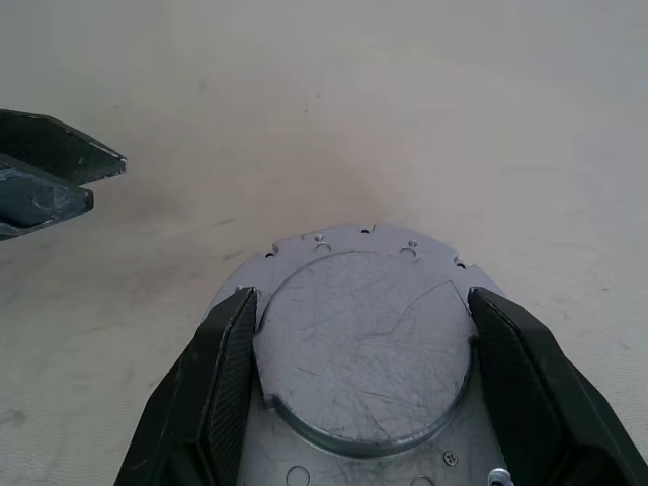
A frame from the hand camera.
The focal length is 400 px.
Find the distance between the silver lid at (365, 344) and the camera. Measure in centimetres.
Its depth is about 9.2 cm.

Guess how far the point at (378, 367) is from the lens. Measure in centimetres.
8.9 cm, roughly.

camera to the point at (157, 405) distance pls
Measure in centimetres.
6.7 cm or so.

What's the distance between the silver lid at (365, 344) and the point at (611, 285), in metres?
The distance is about 0.122 m.

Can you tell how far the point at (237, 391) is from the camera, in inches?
The point at (237, 391) sits about 3.2 in away.

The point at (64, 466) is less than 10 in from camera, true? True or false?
true

